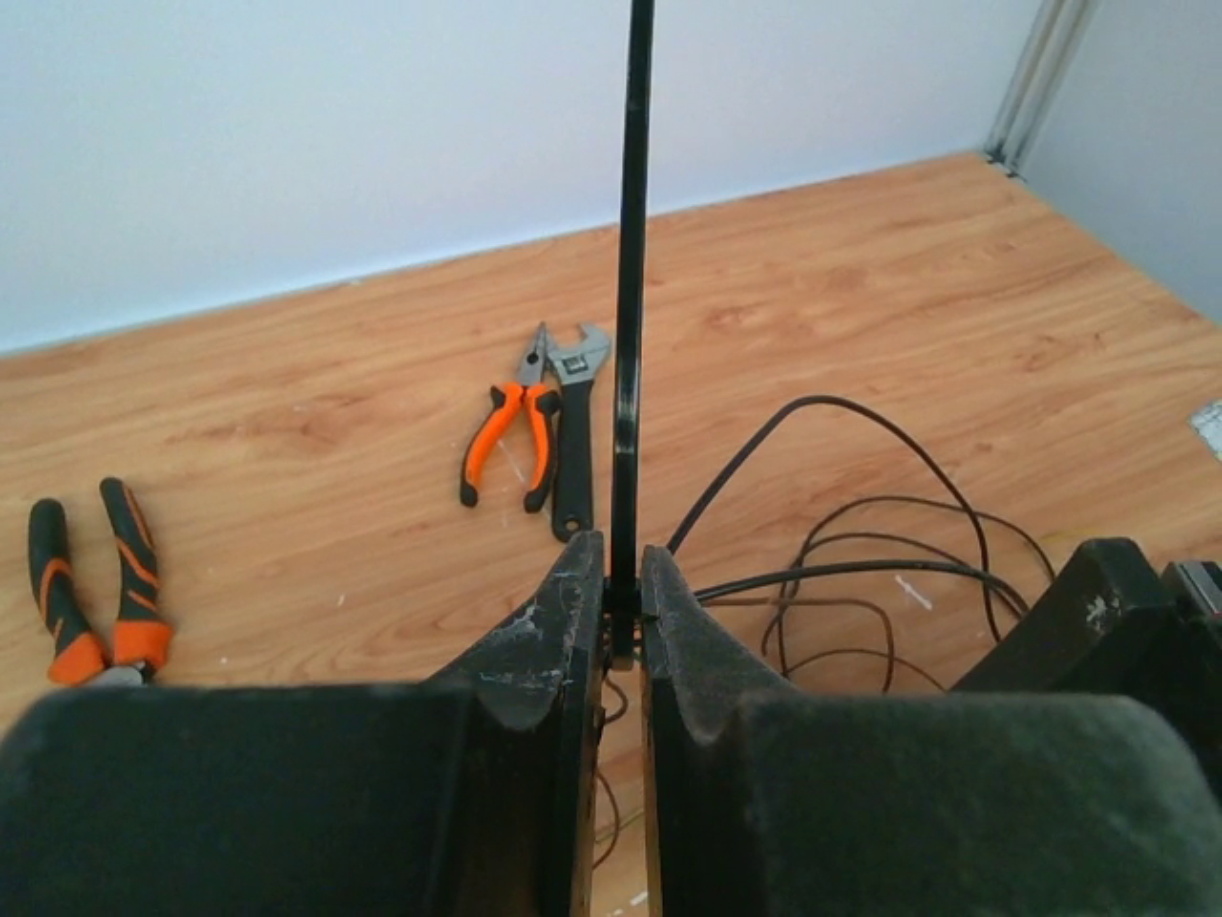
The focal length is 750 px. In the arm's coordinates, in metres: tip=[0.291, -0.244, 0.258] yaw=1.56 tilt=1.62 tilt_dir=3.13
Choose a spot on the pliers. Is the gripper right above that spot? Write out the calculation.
Pliers: at (142, 631)
Spot straight below the gripper: (621, 878)
Error right in the image ≈ -0.249 m
Error up in the image ≈ 0.100 m
Image right, in the arm's axes = (cos(yaw), sin(yaw)) = (cos(1.56), sin(1.56)) = (0.011, 1.000)
Image up, in the arm's axes = (-sin(yaw), cos(yaw)) = (-1.000, 0.011)
Move = error right · image right + error up · image up = -0.249 · (0.011, 1.000) + 0.100 · (-1.000, 0.011) = (-0.103, -0.248) m
Target = tip + move = (0.291, -0.244) + (-0.103, -0.248) = (0.188, -0.492) m
Distance to move = √((-0.103)² + (-0.248)²) = 0.269 m
Lined up (within 0.02 m)? 0.269 ≥ 0.02, so no
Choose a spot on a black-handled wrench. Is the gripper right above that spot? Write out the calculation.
Black-handled wrench: at (575, 363)
Spot straight below the gripper: (621, 878)
Error right in the image ≈ -0.040 m
Error up in the image ≈ 0.321 m
Image right, in the arm's axes = (cos(yaw), sin(yaw)) = (cos(1.56), sin(1.56)) = (0.011, 1.000)
Image up, in the arm's axes = (-sin(yaw), cos(yaw)) = (-1.000, 0.011)
Move = error right · image right + error up · image up = -0.040 · (0.011, 1.000) + 0.321 · (-1.000, 0.011) = (-0.321, -0.036) m
Target = tip + move = (0.291, -0.244) + (-0.321, -0.036) = (-0.030, -0.280) m
Distance to move = √((-0.321)² + (-0.036)²) = 0.323 m
Lined up (within 0.02 m)? 0.323 ≥ 0.02, so no
